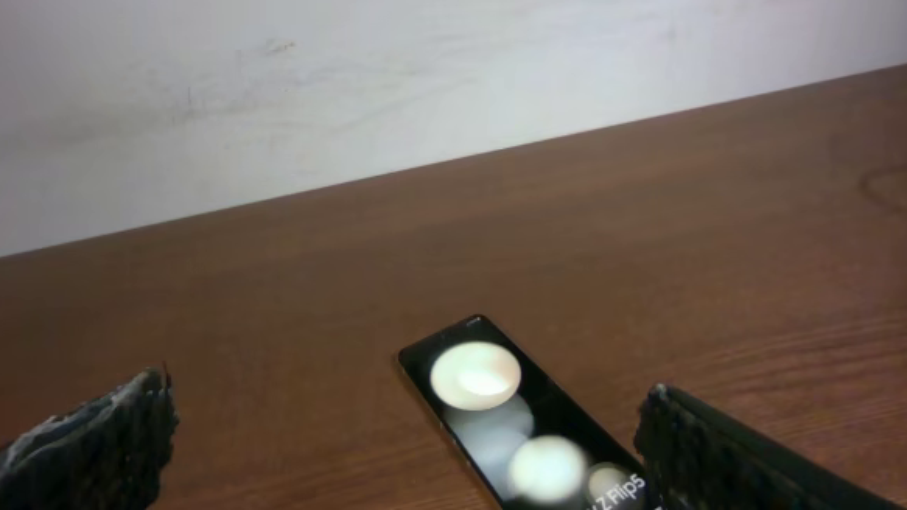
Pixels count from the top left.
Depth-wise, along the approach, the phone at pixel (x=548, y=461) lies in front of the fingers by 4.4 in.
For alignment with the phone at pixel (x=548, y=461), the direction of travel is right.
